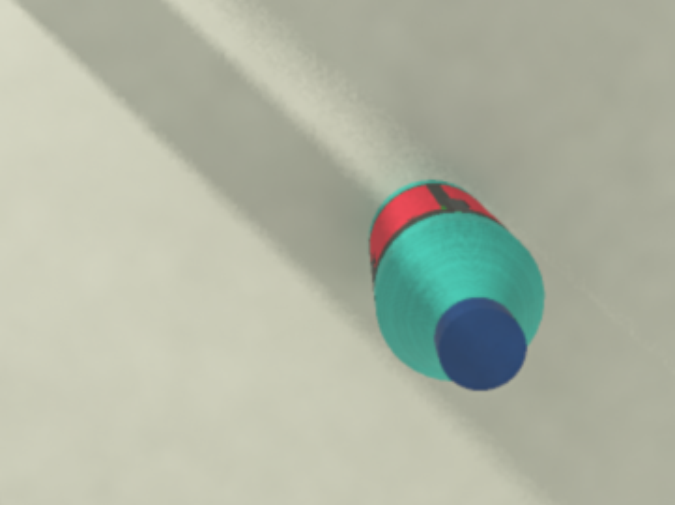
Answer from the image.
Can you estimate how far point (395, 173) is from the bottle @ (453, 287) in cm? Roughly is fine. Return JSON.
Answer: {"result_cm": 15}
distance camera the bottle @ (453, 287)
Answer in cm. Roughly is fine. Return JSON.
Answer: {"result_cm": 26}
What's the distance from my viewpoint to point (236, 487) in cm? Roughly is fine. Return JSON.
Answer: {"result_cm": 45}
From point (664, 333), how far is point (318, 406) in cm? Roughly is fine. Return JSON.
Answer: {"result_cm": 21}
